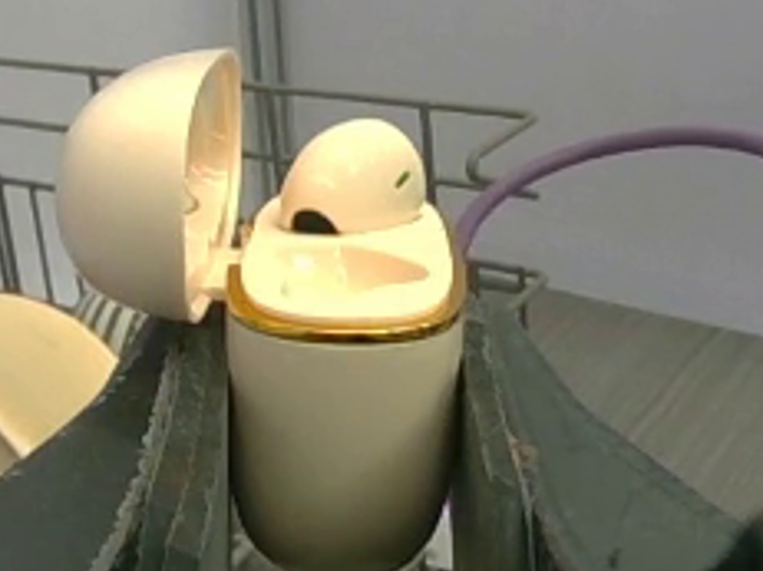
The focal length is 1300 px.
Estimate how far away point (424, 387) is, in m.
0.118
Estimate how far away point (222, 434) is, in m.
0.110
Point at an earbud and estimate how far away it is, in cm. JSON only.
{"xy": [355, 183], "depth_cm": 13.4}
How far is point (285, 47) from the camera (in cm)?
111.4
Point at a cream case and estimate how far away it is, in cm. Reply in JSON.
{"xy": [341, 288], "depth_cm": 11.9}
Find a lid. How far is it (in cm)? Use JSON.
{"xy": [150, 173], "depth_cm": 12.3}
